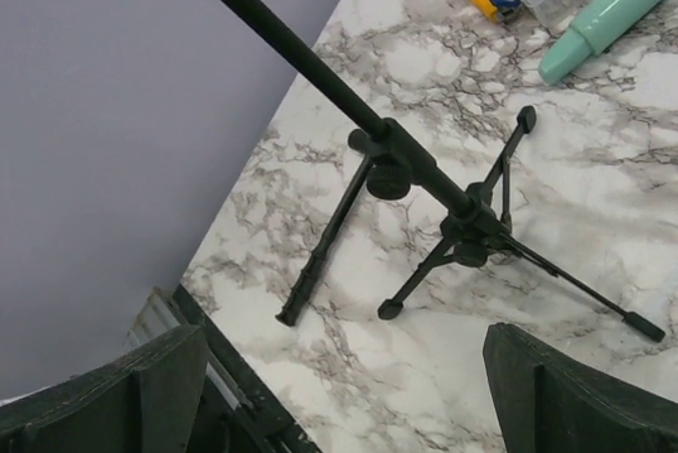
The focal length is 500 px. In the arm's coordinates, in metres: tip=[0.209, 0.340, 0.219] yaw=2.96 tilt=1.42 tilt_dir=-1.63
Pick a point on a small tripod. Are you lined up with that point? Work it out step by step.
Small tripod: at (396, 163)
Where the gripper would land, going straight down: (574, 436)
Offset right in the picture ≈ -0.009 m
Offset up in the picture ≈ 0.105 m
Picture right, in the arm's axes = (cos(yaw), sin(yaw)) = (cos(2.96), sin(2.96)) = (-0.984, 0.181)
Picture up, in the arm's axes = (-sin(yaw), cos(yaw)) = (-0.181, -0.984)
Move = offset right × picture right + offset up × picture up = -0.009 × (-0.984, 0.181) + 0.105 × (-0.181, -0.984) = (-0.010, -0.105) m
Goal = tip + move = (0.209, 0.340) + (-0.010, -0.105) = (0.199, 0.235) m
Distance to move = √((-0.010)² + (-0.105)²) = 0.105 m
Lined up (within 0.02 m)? 0.105 ≥ 0.02, so no
